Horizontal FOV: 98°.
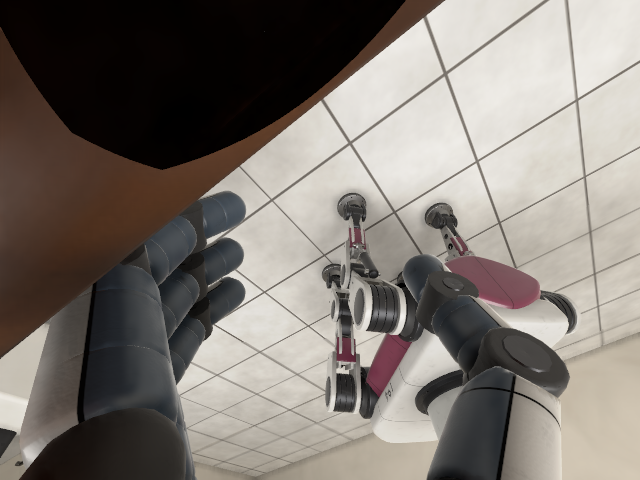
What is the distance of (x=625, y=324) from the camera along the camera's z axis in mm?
1577

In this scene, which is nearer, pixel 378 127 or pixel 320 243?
pixel 378 127

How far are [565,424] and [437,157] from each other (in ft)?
5.903

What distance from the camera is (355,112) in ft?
2.529

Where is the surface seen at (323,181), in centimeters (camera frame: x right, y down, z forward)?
(1.1, -18.5, 88.2)

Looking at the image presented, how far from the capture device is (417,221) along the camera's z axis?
1010mm

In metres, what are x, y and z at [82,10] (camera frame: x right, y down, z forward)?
(-0.047, -0.046, 0.056)

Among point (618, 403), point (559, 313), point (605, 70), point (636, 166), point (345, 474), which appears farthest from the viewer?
point (345, 474)

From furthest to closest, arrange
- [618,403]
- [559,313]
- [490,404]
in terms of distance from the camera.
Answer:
[618,403] → [559,313] → [490,404]

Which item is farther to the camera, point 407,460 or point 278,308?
point 407,460

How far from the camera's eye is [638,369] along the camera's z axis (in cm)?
155.0

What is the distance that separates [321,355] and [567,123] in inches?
53.35

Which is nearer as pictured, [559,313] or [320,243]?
[559,313]

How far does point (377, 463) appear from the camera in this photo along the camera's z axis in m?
1.995

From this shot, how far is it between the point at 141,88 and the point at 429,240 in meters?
1.105

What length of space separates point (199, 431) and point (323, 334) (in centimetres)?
123.7

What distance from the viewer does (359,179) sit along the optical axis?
890 millimetres

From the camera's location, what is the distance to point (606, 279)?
51.93 inches

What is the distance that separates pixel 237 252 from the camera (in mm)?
127

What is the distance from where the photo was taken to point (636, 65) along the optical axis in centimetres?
77.2

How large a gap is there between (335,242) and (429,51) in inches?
24.52

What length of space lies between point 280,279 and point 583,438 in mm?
1869

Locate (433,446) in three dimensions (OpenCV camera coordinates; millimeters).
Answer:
(759, 1381, 1868)
